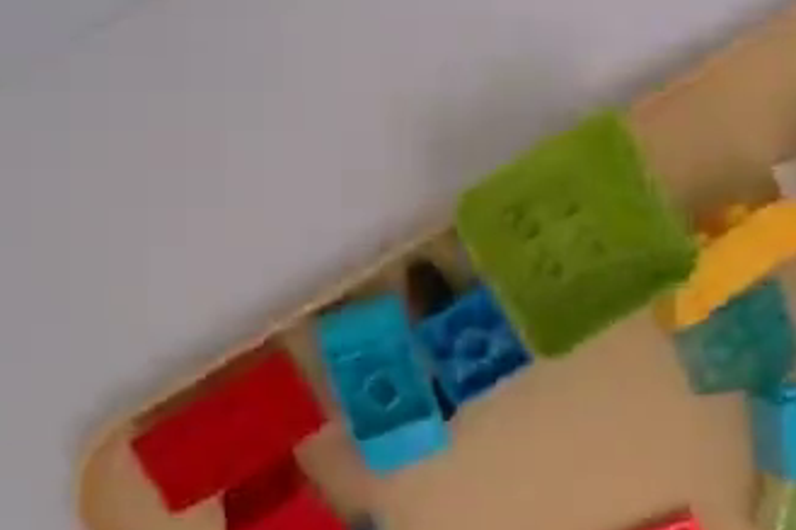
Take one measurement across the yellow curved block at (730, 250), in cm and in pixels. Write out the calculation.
Real size ≈ 2.3 cm
Edge pixels: (717, 232), (754, 283)
Size in the image = √((754 − 717)² + (283 − 232)²) = 63 px
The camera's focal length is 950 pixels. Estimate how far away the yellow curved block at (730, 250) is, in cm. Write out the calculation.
Distance from the camera = focal length × real size ÷ size in the image = 950 × 2.3 ÷ 63 = 34.7 cm
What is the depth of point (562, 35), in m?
0.357
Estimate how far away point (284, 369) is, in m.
0.345
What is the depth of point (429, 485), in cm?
36.5
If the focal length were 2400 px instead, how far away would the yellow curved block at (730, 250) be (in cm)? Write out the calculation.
Distance from the camera = focal length × real size ÷ size in the image = 2400 × 2.3 ÷ 63 = 87.6 cm
